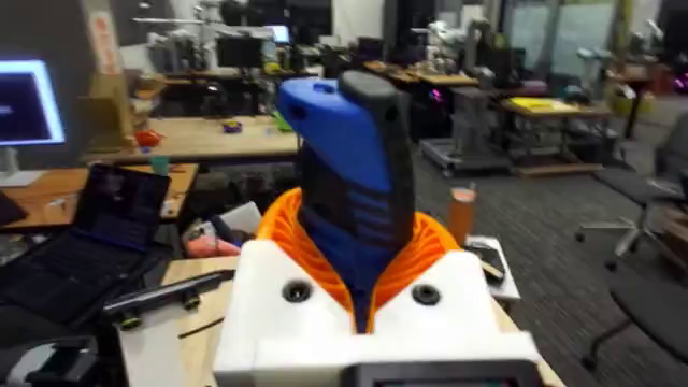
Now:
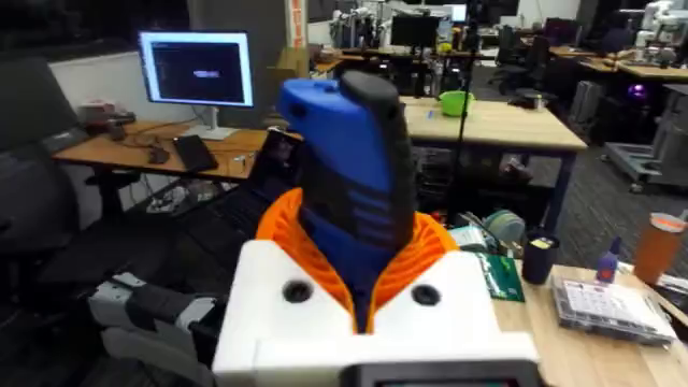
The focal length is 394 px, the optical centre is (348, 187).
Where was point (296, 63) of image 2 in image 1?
[113, 91]
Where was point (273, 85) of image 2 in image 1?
[87, 116]
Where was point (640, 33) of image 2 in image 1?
[428, 48]
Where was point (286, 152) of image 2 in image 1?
[116, 184]
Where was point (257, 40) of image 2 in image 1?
[58, 68]
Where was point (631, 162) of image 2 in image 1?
[440, 154]
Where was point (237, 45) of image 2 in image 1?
[31, 75]
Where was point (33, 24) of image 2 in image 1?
out of view
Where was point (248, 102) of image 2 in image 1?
[58, 138]
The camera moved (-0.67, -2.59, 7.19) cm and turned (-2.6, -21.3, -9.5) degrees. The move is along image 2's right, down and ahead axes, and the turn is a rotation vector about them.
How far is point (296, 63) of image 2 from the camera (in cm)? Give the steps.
Same point in image 1: (113, 91)
Lens distortion: small
With the camera's turn undone = (113, 91) rotated by (2.6, 21.3, 9.5) degrees = (297, 63)
Parallax in x = 297 - 296 = 1 px, too small to triangulate
Depth: about 248.0 cm
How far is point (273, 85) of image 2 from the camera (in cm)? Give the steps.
Same point in image 1: (87, 116)
Lens distortion: small
With the camera's turn undone = (87, 116) rotated by (2.6, 21.3, 9.5) degrees = (274, 83)
Parallax in y = 83 - 85 = -2 px, too small to triangulate
Depth: about 245.3 cm
